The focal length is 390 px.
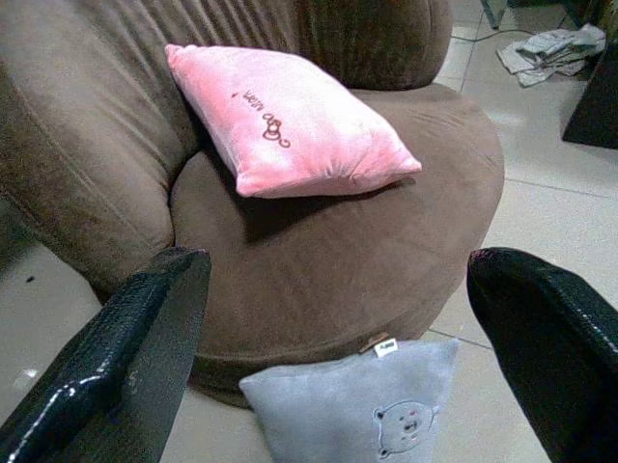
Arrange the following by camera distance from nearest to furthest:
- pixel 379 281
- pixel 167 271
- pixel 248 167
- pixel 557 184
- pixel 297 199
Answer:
1. pixel 167 271
2. pixel 248 167
3. pixel 379 281
4. pixel 297 199
5. pixel 557 184

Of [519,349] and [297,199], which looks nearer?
[519,349]

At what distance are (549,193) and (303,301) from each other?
87.5cm

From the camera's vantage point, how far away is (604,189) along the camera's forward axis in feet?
3.402

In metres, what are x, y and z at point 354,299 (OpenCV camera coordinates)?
(0.062, 0.091, 0.502)

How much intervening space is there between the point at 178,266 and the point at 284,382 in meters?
0.436

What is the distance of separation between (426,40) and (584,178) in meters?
0.661

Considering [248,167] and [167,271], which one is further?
[248,167]

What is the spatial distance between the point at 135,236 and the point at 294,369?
26.1cm

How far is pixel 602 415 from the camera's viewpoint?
0.061m

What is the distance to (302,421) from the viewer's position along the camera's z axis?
1.527 feet

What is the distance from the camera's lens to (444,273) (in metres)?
0.549

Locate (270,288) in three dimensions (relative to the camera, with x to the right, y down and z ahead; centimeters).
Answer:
(-4.7, 7.9, 51.2)

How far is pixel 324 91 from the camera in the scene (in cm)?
55.0

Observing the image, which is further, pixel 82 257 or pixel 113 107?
pixel 113 107

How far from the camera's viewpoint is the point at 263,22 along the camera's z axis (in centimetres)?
73.8

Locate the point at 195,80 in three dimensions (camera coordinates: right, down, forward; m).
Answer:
(-0.170, -0.226, 0.598)

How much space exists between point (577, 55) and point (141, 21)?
55.68 inches

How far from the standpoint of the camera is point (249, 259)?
1.767ft

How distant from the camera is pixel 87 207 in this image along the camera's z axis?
0.442m

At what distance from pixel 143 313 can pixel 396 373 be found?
0.459 m

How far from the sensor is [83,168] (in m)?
0.443

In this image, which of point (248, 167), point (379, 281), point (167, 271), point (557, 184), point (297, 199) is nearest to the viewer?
point (167, 271)
